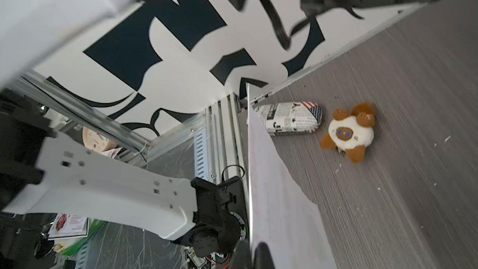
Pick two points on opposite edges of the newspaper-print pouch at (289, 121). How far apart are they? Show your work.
Real size ~ 6.0 cm
Edge pixels: (288, 102), (290, 133)
Apparent size = sqrt((290 - 288)**2 + (133 - 102)**2) = 31 px
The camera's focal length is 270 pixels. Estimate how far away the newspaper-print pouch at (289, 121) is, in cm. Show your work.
Distance = focal length * real size / apparent size = 270 * 6.0 / 31 = 52.3 cm
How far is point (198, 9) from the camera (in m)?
0.530
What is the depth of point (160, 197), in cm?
34.0
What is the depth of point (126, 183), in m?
0.314
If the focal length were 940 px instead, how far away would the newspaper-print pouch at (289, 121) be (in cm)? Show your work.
Distance = focal length * real size / apparent size = 940 * 6.0 / 31 = 181.9 cm
